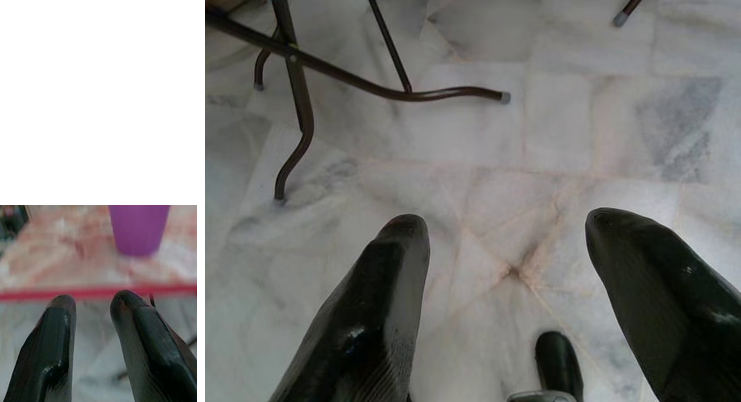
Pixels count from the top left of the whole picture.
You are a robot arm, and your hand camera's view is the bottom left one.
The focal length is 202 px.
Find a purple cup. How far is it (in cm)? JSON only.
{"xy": [141, 213], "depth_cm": 21.8}
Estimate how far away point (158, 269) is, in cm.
24.3
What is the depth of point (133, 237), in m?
0.237
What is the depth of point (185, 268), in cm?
23.5
